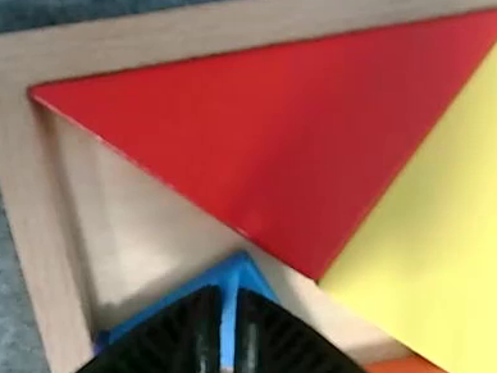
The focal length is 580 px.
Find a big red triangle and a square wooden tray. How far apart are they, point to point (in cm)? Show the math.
Big red triangle: at (286, 139), depth ≈ 11.5 cm
Square wooden tray: at (106, 237), depth ≈ 12.4 cm
Gap in the image plane ≈ 4.3 cm
Depth gap = 12.4 - 11.5 = 0.9 cm
Total distance = √(gap in the image plane² + depth gap²) = √(4.3² + 0.9²) = 4.4 cm
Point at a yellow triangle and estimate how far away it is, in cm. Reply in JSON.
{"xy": [437, 267], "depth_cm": 12.6}
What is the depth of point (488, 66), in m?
0.117
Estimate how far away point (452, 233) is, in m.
0.125
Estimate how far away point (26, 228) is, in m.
0.115
